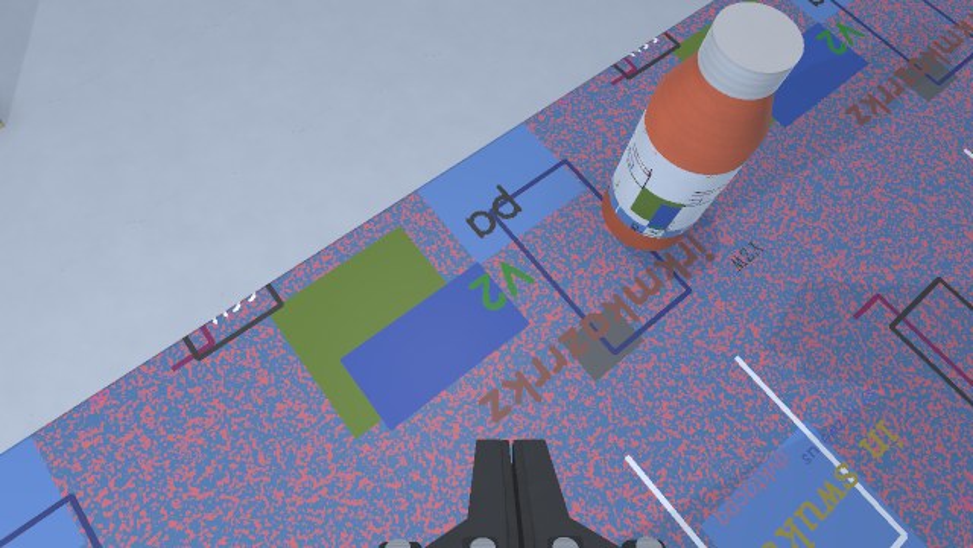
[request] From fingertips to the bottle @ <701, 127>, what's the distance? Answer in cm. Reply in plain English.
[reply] About 14.2 centimetres.
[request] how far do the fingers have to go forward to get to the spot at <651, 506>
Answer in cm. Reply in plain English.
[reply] About 7.8 centimetres, forward only.
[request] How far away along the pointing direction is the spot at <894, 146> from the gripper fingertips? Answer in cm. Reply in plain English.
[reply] Approx. 20.9 centimetres.
